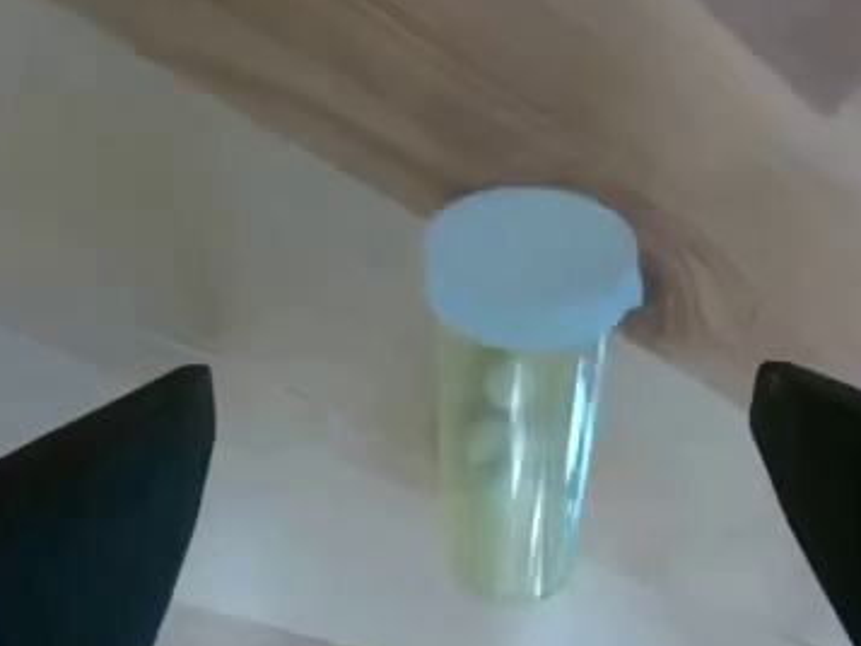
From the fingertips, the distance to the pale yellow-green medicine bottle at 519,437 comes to 2.0cm.
